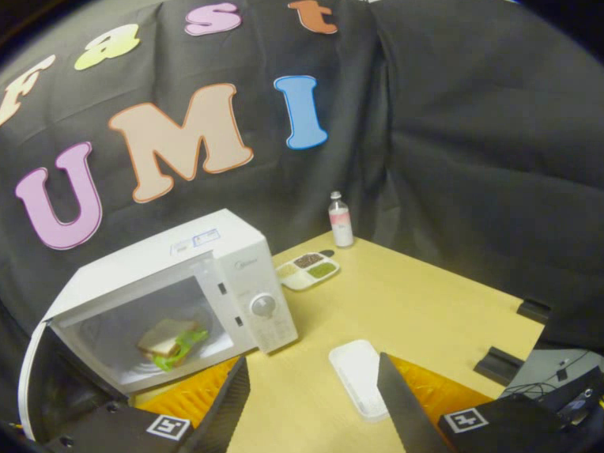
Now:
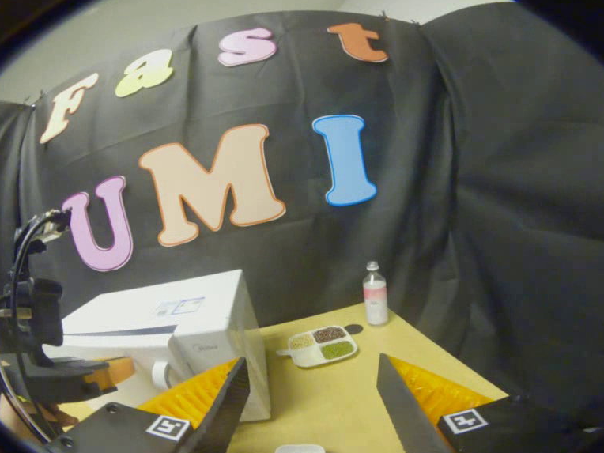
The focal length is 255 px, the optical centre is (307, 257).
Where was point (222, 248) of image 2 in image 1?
[196, 197]
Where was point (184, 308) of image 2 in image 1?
[204, 240]
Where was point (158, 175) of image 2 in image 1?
[129, 133]
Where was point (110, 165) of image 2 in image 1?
[71, 135]
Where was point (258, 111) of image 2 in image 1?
[224, 73]
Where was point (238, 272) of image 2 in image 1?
[225, 210]
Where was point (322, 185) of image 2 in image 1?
[283, 133]
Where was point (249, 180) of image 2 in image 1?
[220, 132]
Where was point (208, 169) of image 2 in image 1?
[180, 124]
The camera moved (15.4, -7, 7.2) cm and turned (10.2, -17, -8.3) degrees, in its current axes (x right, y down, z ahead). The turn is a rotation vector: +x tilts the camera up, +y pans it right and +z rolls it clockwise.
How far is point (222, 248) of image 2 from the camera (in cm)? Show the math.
Match in image 1: (196, 197)
Lens distortion: too large to triangulate
Depth ≈ 67.2 cm
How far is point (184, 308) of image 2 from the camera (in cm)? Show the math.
Match in image 1: (204, 240)
Lens distortion: too large to triangulate
Depth ≈ 37.5 cm
